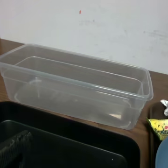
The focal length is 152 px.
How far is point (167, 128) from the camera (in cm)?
31.8
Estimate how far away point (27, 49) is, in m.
0.383
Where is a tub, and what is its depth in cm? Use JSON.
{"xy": [78, 88], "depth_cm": 28.9}
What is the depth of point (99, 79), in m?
0.405
